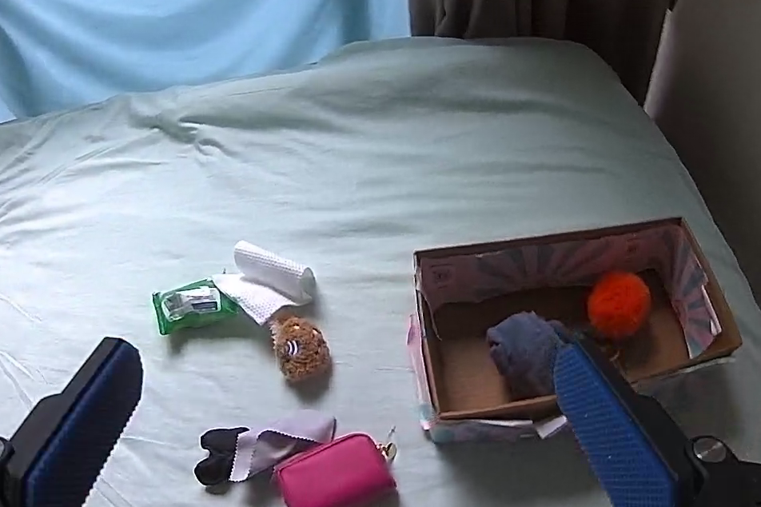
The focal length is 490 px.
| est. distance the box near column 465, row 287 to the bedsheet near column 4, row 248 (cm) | 72 |
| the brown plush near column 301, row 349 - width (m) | 0.05 |
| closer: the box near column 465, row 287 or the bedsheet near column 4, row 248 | box |
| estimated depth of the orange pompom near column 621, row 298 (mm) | 434 |
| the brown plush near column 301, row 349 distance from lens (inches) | 19 |
